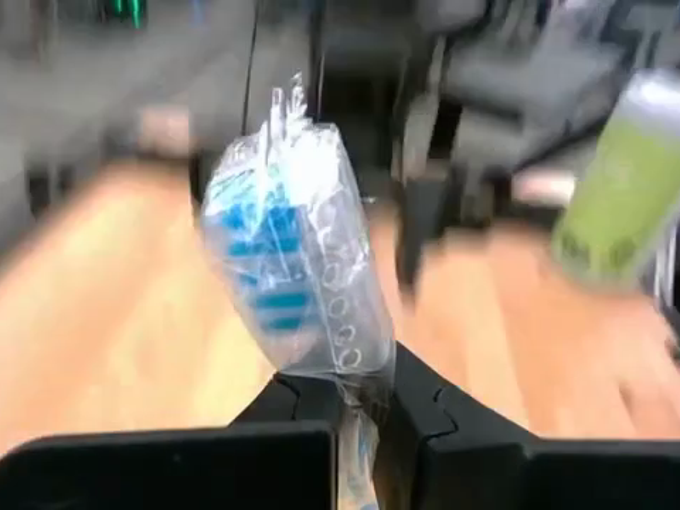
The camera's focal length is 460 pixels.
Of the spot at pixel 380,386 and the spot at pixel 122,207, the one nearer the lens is the spot at pixel 380,386.
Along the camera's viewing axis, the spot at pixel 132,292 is 0.45 metres out.
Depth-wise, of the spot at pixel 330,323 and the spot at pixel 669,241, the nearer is the spot at pixel 330,323.
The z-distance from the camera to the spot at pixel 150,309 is 0.44 metres.
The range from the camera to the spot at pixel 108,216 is 0.55 metres.
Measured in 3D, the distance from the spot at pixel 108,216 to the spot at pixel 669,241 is 0.67 metres.
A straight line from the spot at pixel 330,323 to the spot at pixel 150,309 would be 0.40 metres long.
